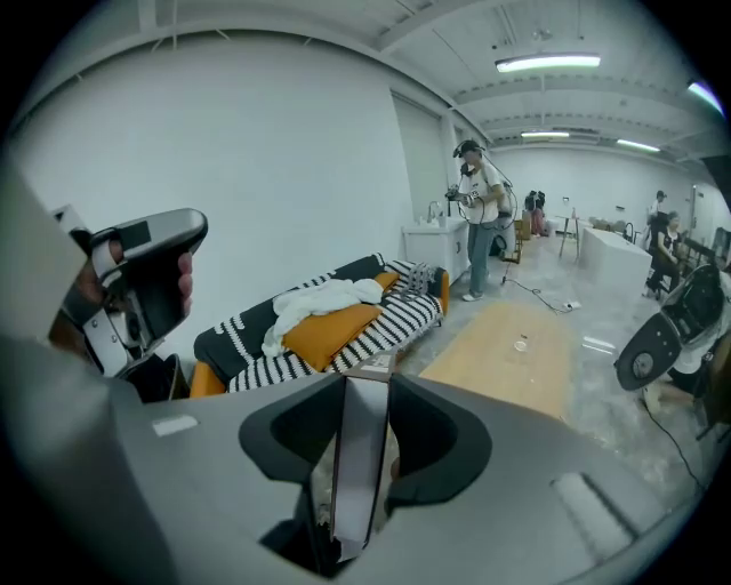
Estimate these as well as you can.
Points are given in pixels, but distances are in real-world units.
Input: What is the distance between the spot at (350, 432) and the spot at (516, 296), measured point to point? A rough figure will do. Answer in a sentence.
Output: The spot at (350, 432) and the spot at (516, 296) sit about 2.2 meters from each other.
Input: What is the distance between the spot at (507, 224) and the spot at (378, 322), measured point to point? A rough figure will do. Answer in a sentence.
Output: The spot at (507, 224) and the spot at (378, 322) sit about 1.4 meters from each other.
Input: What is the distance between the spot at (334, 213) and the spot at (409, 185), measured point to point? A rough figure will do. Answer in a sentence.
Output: The spot at (334, 213) and the spot at (409, 185) sit about 1.2 meters from each other.
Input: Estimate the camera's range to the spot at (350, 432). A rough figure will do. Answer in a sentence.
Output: The distance between the lens and the spot at (350, 432) is 0.1 meters.
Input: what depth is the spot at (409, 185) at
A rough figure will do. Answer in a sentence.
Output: Seen from the camera, the spot at (409, 185) lies at a depth of 1.8 meters.
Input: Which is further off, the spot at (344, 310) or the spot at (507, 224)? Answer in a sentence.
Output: Comparing how far the spot at (344, 310) and the spot at (507, 224) are from the camera, the farther is the spot at (507, 224).
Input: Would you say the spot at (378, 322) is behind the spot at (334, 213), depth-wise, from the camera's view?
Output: no
